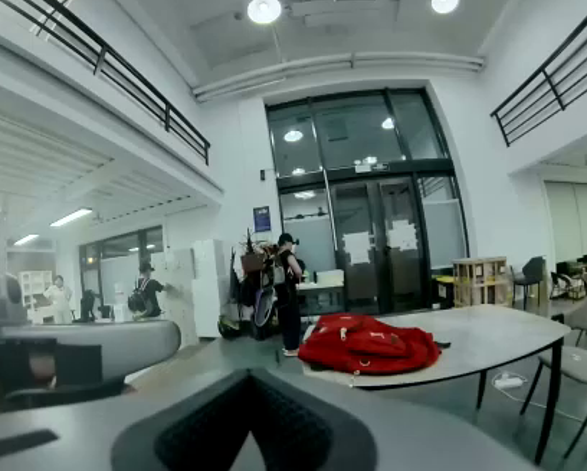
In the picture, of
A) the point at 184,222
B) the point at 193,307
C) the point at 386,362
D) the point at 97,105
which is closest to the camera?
the point at 386,362

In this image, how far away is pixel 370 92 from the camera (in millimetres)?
4276

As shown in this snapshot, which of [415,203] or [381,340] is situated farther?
[415,203]

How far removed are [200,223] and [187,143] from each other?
4.847ft

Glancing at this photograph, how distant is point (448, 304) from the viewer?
3354 millimetres

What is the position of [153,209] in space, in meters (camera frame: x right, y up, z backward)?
(-2.893, 0.616, -3.953)

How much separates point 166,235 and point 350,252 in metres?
3.575

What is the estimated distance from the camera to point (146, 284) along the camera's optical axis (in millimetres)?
2699

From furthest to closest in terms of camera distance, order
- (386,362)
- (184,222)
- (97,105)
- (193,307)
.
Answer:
(184,222), (193,307), (97,105), (386,362)

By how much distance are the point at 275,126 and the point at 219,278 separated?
3.282 meters

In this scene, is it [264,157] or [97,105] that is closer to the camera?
[97,105]

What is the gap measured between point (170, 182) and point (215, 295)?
1.872 m

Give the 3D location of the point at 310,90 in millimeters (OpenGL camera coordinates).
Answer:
(419, 2921, -4094)

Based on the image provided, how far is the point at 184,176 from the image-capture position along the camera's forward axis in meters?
2.691

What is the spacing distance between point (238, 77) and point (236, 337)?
15.608 feet

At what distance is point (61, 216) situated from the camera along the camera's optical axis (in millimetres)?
2296

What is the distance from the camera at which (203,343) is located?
3092 millimetres

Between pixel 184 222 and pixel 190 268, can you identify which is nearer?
pixel 190 268

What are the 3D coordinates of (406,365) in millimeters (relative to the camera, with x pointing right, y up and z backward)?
(365, -384, -585)

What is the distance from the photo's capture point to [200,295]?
3.260 m

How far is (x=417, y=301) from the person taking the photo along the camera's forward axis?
3.707 m

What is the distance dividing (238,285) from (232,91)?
3777 millimetres

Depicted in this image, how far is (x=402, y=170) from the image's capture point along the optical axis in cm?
395.0
